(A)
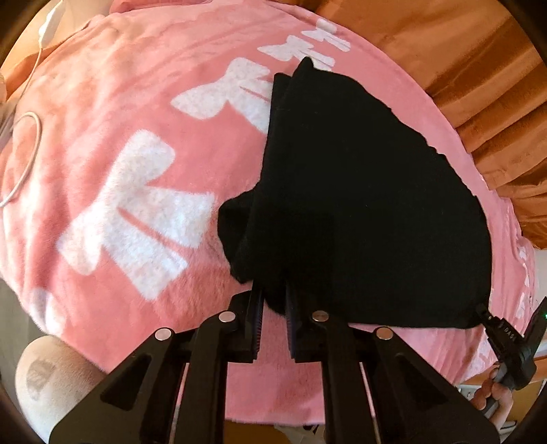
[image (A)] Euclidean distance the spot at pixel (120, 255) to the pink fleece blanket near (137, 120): 105 millimetres.
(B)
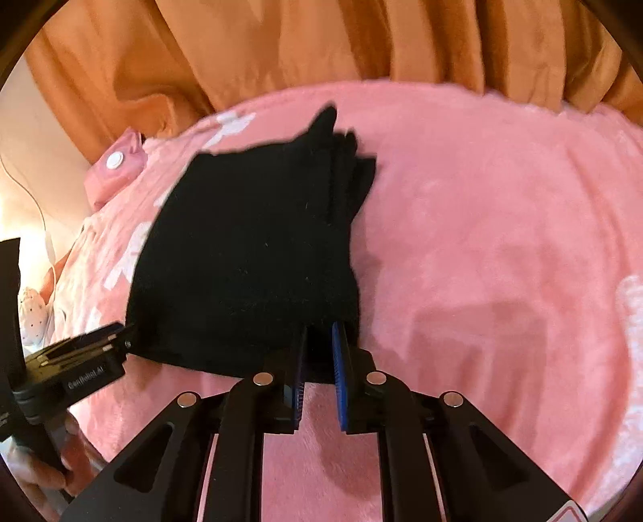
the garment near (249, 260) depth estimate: 167 millimetres.
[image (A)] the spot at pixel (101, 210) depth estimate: 104 millimetres.
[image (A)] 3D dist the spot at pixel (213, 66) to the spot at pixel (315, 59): 152 millimetres.
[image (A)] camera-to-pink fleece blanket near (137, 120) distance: 126 millimetres.
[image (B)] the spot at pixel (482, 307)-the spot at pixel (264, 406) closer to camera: The spot at pixel (264, 406).
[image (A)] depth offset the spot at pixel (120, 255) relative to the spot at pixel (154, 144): -23 millimetres.
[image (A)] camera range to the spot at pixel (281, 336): 118 millimetres.
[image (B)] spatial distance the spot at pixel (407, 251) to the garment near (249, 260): 109 millimetres.
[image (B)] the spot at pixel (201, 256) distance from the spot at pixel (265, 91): 384 millimetres.
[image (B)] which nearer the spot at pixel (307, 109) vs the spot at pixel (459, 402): The spot at pixel (459, 402).
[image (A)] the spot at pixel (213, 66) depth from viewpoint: 164 millimetres.
